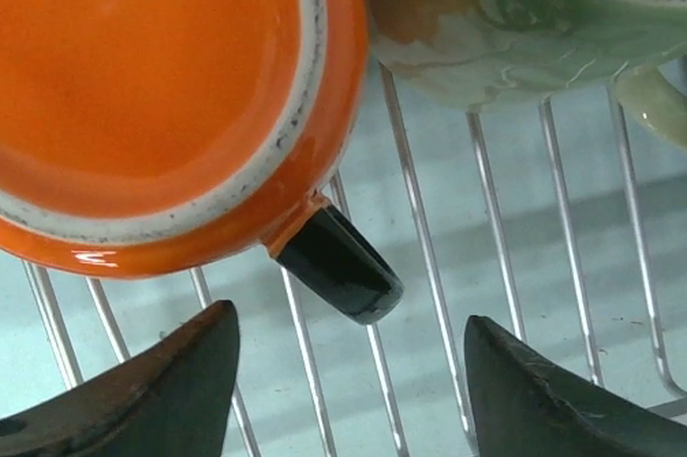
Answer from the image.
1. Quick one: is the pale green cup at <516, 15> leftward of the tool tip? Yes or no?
No.
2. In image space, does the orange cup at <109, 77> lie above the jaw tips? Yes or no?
Yes.
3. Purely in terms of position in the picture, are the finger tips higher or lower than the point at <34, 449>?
Higher.
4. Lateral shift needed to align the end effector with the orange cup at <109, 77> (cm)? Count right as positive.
-3.7
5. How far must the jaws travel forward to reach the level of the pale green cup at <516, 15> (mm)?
18
